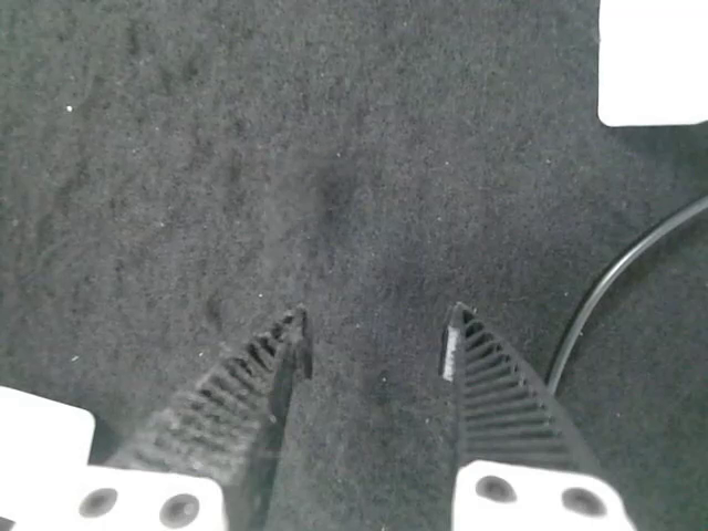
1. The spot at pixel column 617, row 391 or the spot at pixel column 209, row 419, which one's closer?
spot at pixel column 209, row 419
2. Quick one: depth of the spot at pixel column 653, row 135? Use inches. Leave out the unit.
5.5
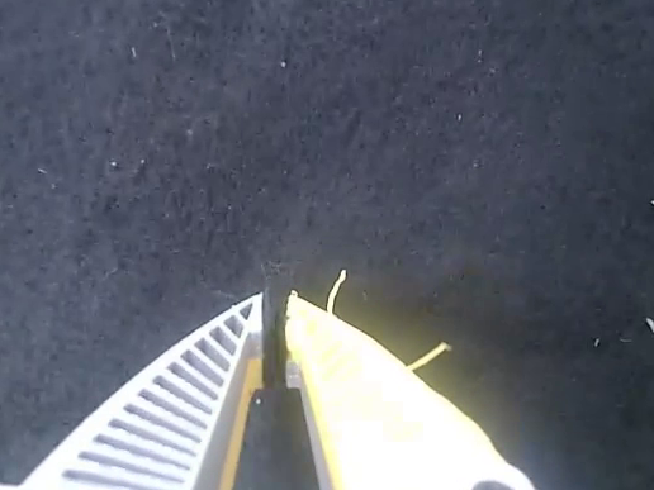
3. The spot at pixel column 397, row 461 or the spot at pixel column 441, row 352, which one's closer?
spot at pixel column 397, row 461
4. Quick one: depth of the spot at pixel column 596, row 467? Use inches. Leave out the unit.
5.0
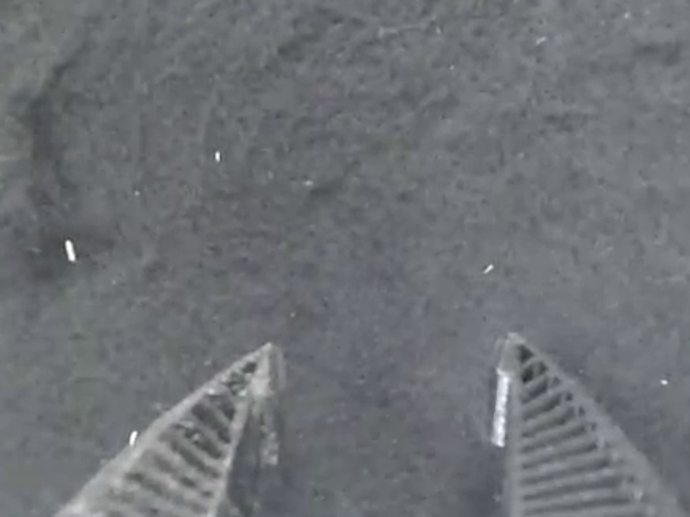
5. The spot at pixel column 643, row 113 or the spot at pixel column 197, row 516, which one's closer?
spot at pixel column 197, row 516
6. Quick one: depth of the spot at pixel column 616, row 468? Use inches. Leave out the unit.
3.8
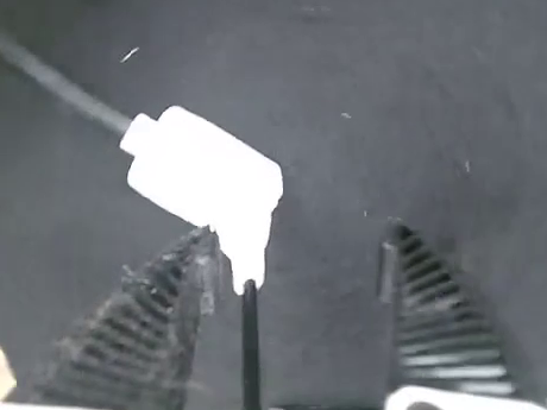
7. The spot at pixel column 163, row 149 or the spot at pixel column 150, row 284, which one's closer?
spot at pixel column 150, row 284
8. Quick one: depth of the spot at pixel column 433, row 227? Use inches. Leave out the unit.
8.8
